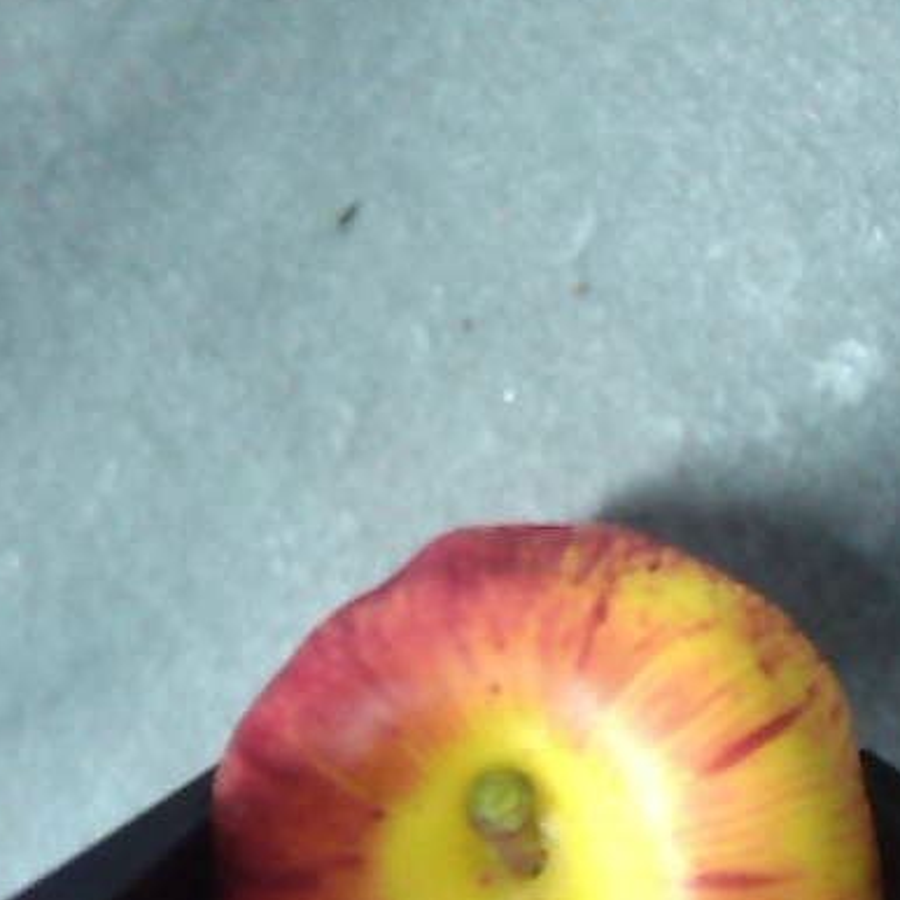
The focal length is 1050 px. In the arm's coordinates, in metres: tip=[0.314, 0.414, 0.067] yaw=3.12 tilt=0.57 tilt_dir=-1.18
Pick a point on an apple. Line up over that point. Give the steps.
Apple: pixel (546, 814)
Where the gripper would land: (549, 792)
Gap right in the image: about 0.007 m
Gap up in the image: about 0.001 m
Image right, in the arm's axes = (cos(yaw), sin(yaw)) = (cos(3.12), sin(3.12)) = (-1.000, 0.022)
Image up, in the arm's axes = (-sin(yaw), cos(yaw)) = (-0.022, -1.000)
Move = gap right * image right + gap up * image up = 0.007 * (-1.000, 0.022) + 0.001 * (-0.022, -1.000) = (-0.007, -0.001) m
New position = tip + move = (0.314, 0.414) + (-0.007, -0.001) = (0.307, 0.413) m
Distance to move = sqrt((-0.007)^2 + (-0.001)^2) = 0.007 m
Already lined up (within 0.02 m)? 0.007 < 0.02, so yes
